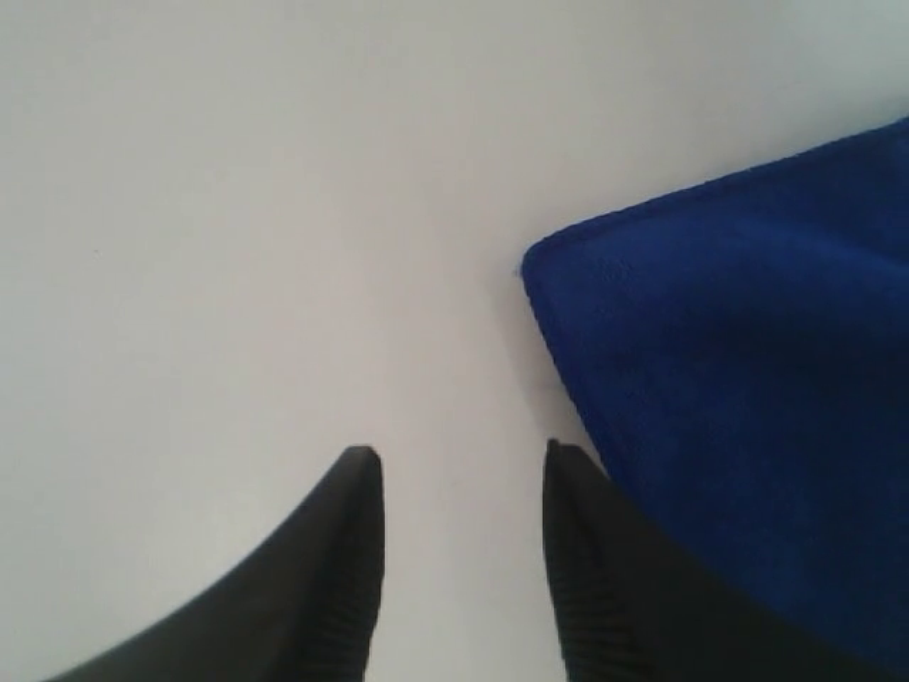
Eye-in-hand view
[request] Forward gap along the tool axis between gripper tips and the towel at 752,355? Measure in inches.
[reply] Looks like 3.1 in.
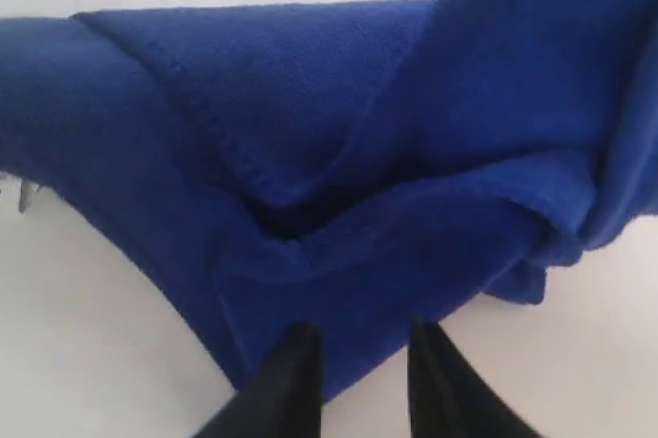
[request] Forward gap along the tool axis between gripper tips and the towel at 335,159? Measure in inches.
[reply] Looks like 2.9 in.
